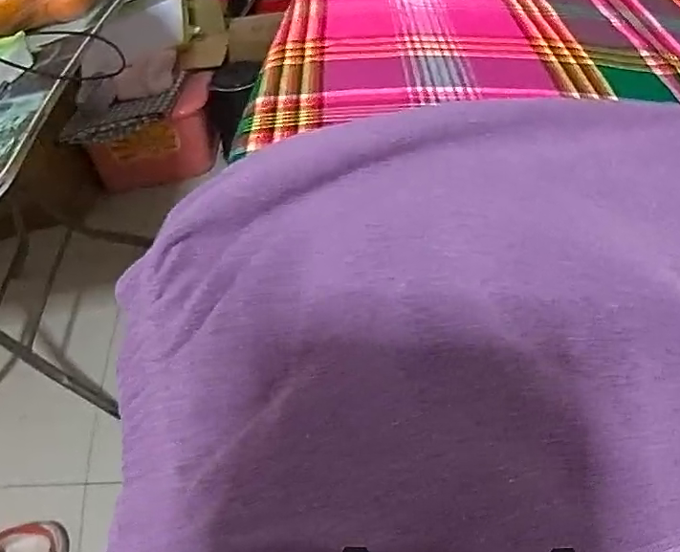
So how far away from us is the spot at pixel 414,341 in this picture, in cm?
16.4 cm.
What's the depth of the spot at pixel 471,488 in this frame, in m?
0.134 m.
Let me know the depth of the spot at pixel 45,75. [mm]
643 mm.
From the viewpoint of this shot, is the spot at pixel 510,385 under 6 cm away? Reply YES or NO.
NO.
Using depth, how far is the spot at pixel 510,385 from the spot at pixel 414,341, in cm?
3.0 cm.
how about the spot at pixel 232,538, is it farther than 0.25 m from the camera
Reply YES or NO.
NO.
